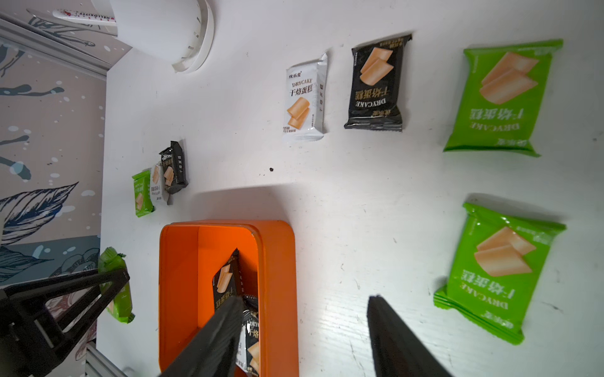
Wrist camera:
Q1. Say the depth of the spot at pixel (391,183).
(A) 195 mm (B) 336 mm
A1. A

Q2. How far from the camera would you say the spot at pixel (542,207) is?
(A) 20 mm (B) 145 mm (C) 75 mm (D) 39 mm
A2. B

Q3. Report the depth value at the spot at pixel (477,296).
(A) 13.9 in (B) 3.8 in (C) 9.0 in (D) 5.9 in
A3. D

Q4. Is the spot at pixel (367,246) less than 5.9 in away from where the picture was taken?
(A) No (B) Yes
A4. A

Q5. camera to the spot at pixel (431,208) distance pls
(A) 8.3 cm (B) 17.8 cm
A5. B

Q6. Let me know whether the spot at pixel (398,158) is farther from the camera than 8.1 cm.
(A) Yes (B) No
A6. A

